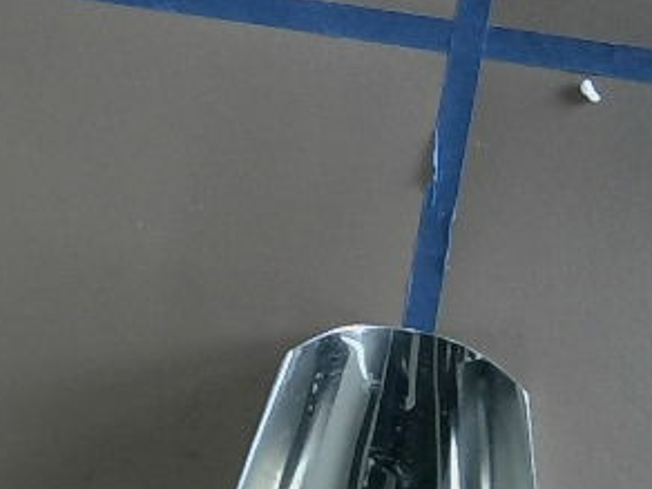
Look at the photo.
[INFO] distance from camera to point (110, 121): 321 mm.
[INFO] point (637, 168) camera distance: 313 mm.
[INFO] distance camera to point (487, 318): 311 mm.
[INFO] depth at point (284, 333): 312 mm.
